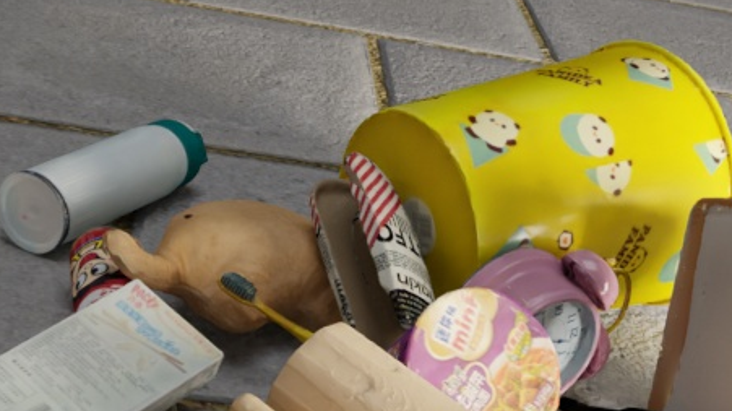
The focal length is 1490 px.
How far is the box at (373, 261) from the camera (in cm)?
109.5
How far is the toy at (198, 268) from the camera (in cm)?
111.8
